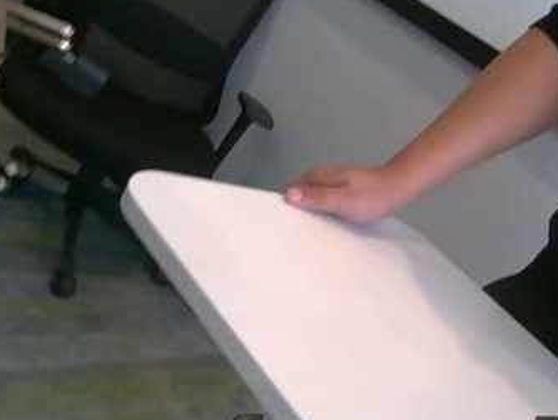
the spot at pixel (238, 275) z distance from camera:
0.45 metres
depth of the spot at pixel (446, 40):
1.58 metres
the spot at pixel (202, 260) to the spot at pixel (42, 300) straight line:
1.34 metres
camera-to-spot at pixel (202, 260) distance:
0.44 metres
